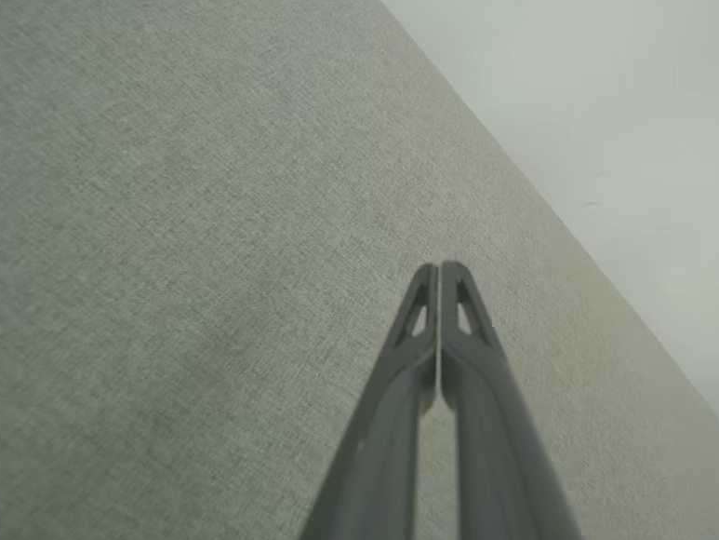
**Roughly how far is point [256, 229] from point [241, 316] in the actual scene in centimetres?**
3.6

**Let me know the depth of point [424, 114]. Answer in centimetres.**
32.3

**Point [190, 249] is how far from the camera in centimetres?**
16.5

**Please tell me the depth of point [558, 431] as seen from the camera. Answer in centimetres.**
24.5

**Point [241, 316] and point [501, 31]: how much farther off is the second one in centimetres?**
34.8

